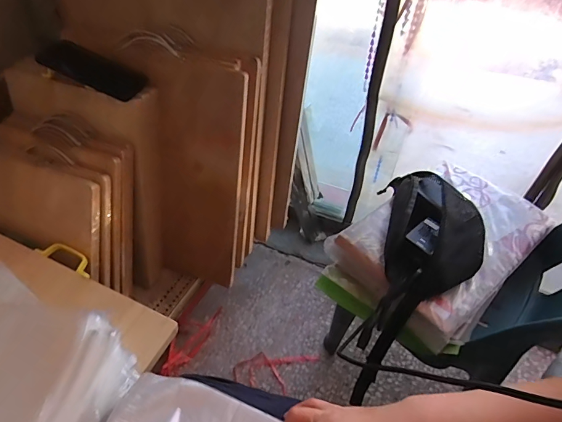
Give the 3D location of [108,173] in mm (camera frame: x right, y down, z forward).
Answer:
(-298, -64, 652)

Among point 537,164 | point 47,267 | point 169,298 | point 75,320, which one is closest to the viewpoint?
point 75,320

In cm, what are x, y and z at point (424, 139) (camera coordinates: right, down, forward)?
(32.3, -16.1, 84.9)

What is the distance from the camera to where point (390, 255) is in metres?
0.608

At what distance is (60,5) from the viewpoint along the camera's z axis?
822 millimetres

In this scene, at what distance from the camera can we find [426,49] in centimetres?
68.3

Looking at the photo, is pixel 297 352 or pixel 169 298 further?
pixel 297 352

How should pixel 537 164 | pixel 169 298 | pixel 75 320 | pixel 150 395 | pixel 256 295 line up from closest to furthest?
pixel 150 395 < pixel 75 320 < pixel 169 298 < pixel 256 295 < pixel 537 164

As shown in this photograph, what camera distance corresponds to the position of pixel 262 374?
0.904 m

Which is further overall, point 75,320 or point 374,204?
point 374,204

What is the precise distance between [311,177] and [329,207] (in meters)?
0.164

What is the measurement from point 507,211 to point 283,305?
585 millimetres

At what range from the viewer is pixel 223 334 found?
97.3cm

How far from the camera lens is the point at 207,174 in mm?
755

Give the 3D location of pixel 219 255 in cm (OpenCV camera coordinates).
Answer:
(-13.9, 9.9, 84.6)

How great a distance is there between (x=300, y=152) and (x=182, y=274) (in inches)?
16.11

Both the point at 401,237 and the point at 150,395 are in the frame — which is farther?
the point at 401,237

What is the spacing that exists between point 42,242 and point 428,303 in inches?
28.64

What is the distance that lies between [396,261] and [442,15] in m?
0.413

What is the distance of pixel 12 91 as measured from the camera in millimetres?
719

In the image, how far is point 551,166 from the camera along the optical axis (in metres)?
0.738

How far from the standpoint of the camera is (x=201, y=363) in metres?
0.914

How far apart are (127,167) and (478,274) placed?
0.629m
